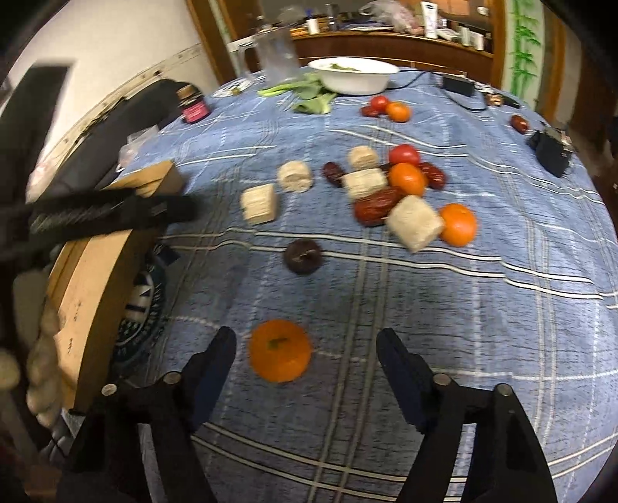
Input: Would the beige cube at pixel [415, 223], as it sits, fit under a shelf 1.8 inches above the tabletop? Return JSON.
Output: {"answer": true}
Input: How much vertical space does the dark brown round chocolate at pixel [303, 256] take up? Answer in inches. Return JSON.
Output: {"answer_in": 0.7}
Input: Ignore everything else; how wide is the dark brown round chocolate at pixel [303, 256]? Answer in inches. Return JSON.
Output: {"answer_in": 1.0}
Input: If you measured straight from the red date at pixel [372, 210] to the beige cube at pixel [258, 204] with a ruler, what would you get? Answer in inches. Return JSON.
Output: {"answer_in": 3.5}
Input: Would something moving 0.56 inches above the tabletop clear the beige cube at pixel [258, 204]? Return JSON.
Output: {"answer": false}
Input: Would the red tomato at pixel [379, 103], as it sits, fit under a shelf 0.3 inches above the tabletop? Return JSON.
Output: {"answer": false}
